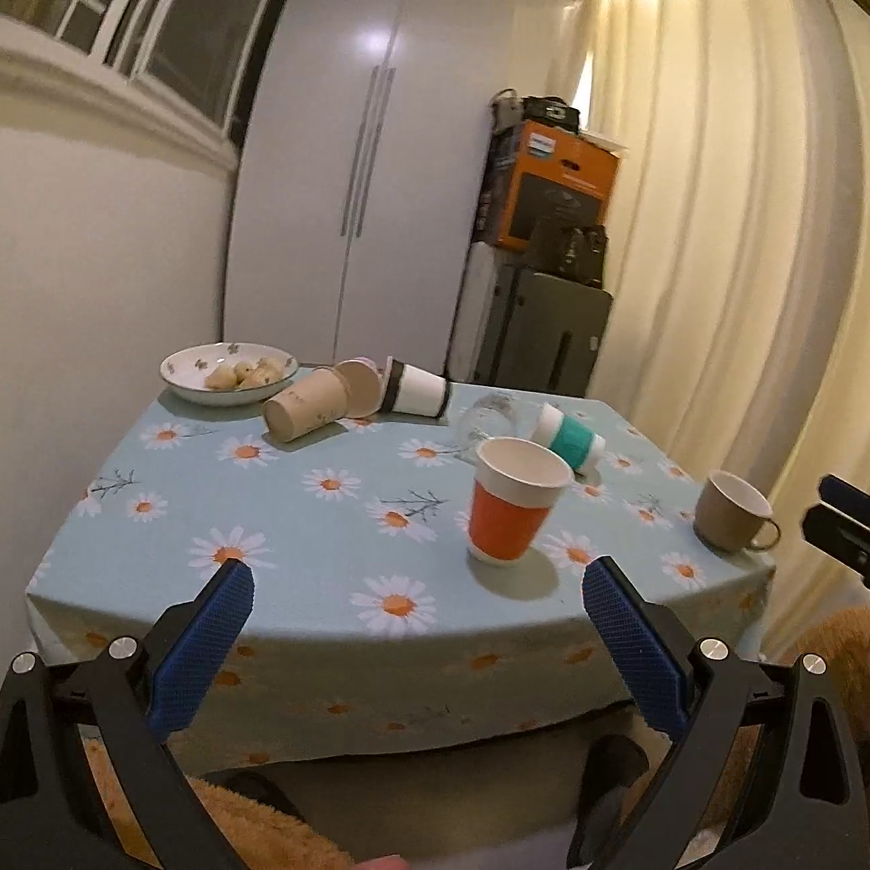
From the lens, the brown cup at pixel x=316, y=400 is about 44.4 centimeters away.
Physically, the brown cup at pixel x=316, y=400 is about 10.2 centimeters in length.
